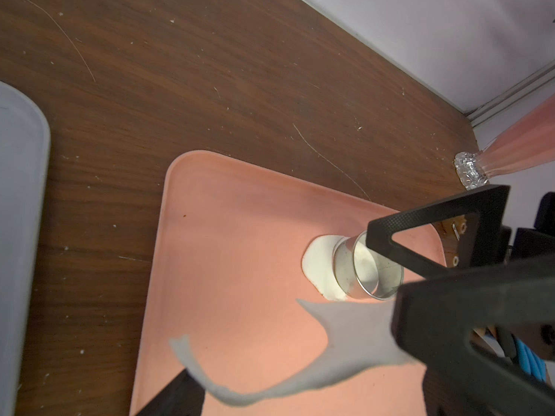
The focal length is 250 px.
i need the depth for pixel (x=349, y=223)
It's about 304 millimeters away.
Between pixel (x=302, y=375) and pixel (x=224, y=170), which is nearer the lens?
That would be pixel (x=302, y=375).
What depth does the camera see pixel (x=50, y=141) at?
The camera is 196 millimeters from pixel (x=50, y=141).
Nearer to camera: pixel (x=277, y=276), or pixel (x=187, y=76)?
That would be pixel (x=277, y=276).
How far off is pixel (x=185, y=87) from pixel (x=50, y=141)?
That's roughly 120 millimeters.
